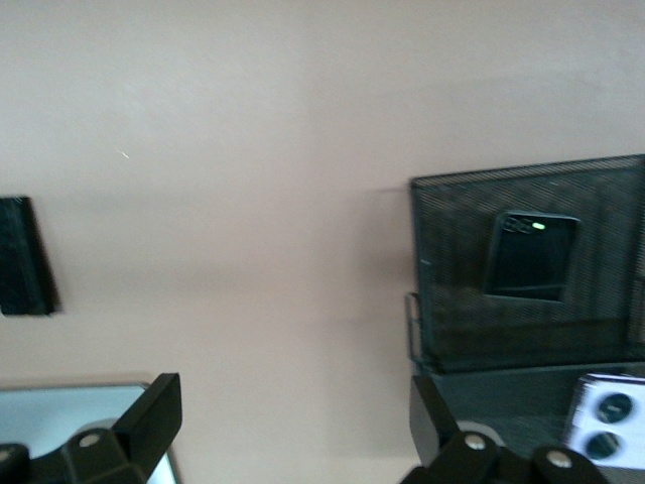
| lateral move to align with the basket at column 454, row 301 | Right 16.4 centimetres. |
| end effector to the basket at column 454, row 301 axial | 28.7 centimetres. |
